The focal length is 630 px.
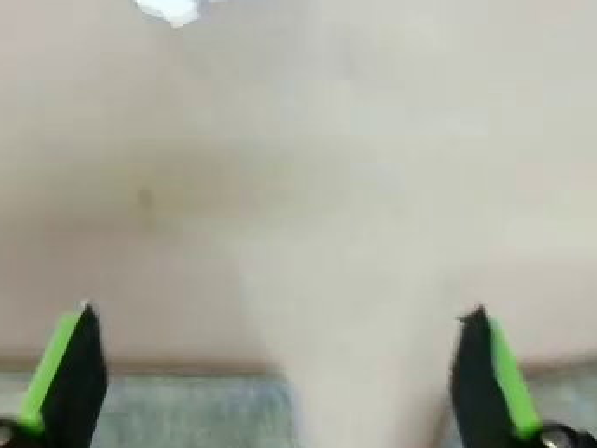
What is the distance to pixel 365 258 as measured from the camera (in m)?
0.29

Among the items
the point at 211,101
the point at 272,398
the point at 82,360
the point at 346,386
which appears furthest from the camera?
the point at 346,386

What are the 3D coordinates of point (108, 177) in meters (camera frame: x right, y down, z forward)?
(-0.078, -0.019, 0.250)

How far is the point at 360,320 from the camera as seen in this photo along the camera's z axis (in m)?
0.29

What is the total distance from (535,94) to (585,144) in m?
0.04

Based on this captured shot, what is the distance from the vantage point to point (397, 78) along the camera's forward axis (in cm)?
26.5

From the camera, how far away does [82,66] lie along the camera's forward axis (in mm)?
235

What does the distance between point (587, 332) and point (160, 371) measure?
0.23 metres

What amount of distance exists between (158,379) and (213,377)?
0.03m

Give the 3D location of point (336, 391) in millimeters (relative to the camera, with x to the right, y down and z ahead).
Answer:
(19, 83, 303)

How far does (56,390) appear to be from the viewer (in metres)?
0.11

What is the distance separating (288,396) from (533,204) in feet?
0.49

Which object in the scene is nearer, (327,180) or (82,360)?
(82,360)

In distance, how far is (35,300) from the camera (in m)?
0.26

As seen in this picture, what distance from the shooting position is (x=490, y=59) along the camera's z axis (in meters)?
0.27

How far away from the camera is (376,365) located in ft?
1.00

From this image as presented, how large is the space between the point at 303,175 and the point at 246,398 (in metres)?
0.10

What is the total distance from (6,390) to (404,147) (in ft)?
0.67

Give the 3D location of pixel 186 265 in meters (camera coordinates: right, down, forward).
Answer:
(-0.048, 0.018, 0.268)

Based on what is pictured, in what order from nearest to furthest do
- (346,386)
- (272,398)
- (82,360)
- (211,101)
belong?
(82,360), (211,101), (272,398), (346,386)

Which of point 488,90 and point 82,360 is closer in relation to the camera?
point 82,360

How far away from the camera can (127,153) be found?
24.9 centimetres

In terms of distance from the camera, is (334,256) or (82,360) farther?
(334,256)
